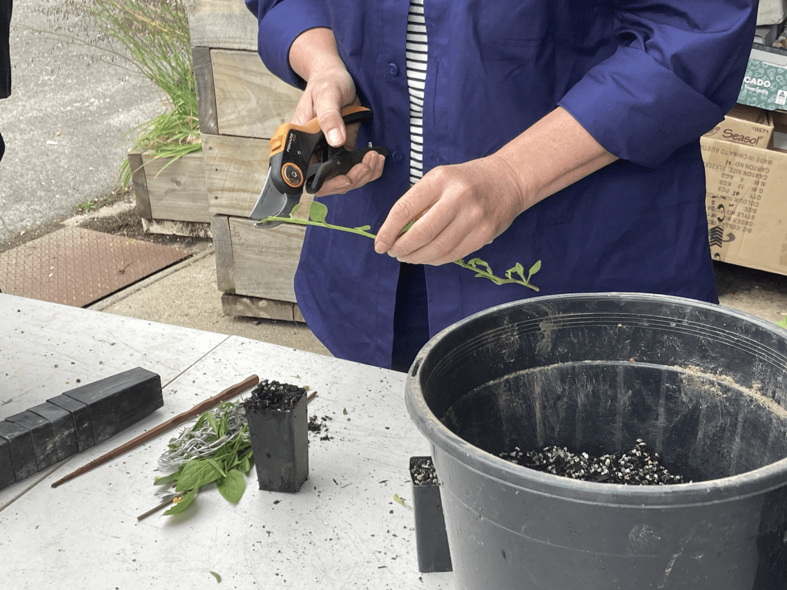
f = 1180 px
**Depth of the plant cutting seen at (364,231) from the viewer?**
In camera coordinates, the plant cutting seen at (364,231) has a depth of 1.21 meters.

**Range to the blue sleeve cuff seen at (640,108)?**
The blue sleeve cuff seen at (640,108) is at a depth of 1.08 meters.

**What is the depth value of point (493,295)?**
The range from the camera to point (493,295) is 1.24 meters.

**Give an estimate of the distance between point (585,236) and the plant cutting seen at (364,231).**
A straight line from point (585,236) to the plant cutting seen at (364,231) would be 0.23 meters long.

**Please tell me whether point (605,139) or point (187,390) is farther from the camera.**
When point (605,139) and point (187,390) are compared by camera distance, the farther is point (187,390).

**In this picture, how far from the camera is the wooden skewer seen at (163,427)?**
The distance from the camera to the wooden skewer seen at (163,427) comes out to 1.20 meters.

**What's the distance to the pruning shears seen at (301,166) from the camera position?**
Looking through the camera, the pruning shears seen at (301,166) are about 1.14 meters away.

